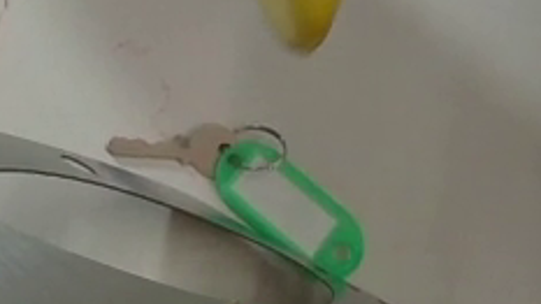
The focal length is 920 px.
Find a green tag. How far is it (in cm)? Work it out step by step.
Location: (337, 256)
Edges: (222, 152), (356, 267)
Size in the image = sqrt((356 - 222)^2 + (267 - 152)^2) = 177 px
Actual size ≈ 5.0 cm
Depth = focal length * actual size / size in the image = 920 * 5.0 / 177 = 26.0 cm
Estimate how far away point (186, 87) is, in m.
0.27
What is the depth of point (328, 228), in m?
0.26
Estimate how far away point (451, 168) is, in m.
0.29
